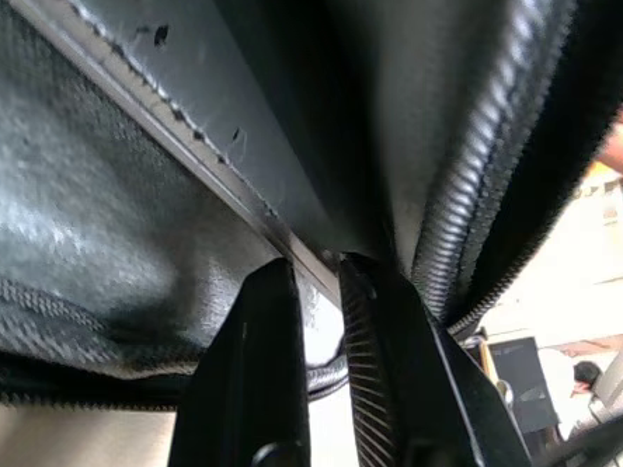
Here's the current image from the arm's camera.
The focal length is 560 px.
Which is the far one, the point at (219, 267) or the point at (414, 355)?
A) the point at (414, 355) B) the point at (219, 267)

B

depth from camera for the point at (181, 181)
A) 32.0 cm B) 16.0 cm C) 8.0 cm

C

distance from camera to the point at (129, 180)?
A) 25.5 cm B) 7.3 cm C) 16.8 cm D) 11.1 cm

B

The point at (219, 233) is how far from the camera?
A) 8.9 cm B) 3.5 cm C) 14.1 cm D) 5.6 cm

A

